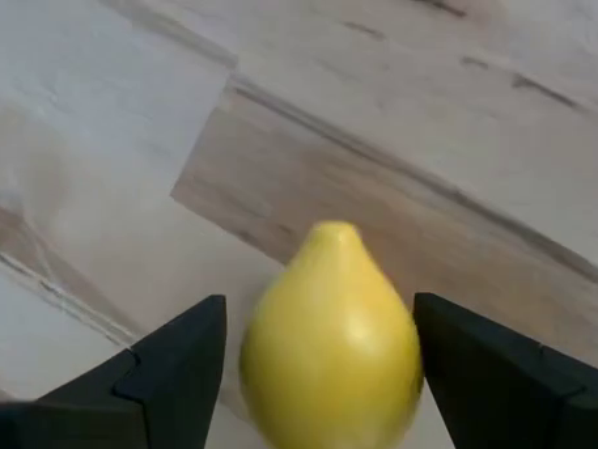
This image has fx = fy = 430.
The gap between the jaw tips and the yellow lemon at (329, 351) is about 1.8 cm.
